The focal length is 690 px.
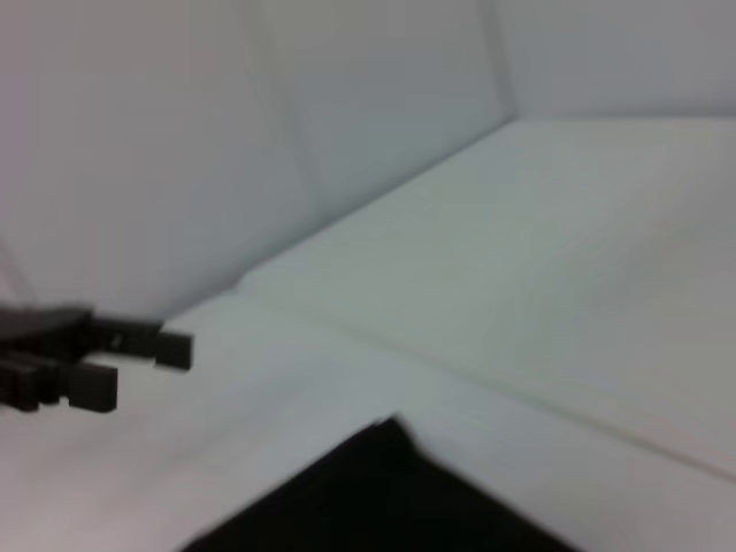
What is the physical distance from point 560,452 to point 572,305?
17.9 cm

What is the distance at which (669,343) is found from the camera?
0.521 metres

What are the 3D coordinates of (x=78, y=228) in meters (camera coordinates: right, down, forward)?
(-0.333, -0.056, 0.790)

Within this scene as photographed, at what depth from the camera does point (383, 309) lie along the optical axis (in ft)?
2.208

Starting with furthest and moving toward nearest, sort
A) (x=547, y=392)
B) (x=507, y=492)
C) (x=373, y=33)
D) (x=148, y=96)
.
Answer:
1. (x=373, y=33)
2. (x=148, y=96)
3. (x=547, y=392)
4. (x=507, y=492)

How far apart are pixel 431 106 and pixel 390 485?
2.342ft

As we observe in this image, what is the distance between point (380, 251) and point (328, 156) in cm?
22.1

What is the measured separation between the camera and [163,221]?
844mm

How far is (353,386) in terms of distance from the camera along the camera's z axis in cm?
57.0

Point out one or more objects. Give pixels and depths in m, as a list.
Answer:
- black shirt [391,496]: 0.439 m

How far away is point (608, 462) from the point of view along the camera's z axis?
1.420 ft

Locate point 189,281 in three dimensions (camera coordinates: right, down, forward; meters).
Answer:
(-0.235, 0.004, 0.886)

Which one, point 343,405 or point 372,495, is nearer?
point 372,495

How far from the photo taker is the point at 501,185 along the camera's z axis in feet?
2.887

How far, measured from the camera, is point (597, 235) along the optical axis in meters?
0.700

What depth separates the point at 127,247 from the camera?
829 mm

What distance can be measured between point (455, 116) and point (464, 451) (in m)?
0.708

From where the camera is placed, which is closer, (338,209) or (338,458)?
(338,458)
